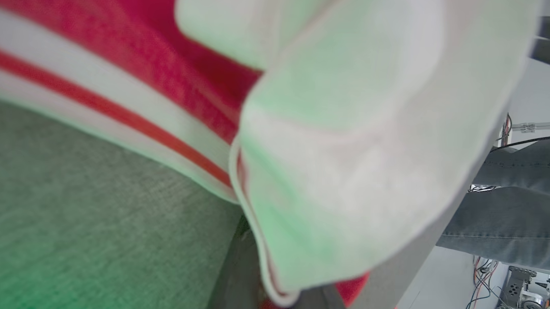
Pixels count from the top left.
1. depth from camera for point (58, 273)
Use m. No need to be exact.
approx. 0.06 m
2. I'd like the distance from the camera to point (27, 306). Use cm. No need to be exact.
approx. 6 cm
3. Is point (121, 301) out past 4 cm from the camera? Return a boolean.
true
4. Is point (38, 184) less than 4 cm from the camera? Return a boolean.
false
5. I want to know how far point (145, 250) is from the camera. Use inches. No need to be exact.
approx. 3 in
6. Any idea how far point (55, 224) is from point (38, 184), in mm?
approx. 11 mm
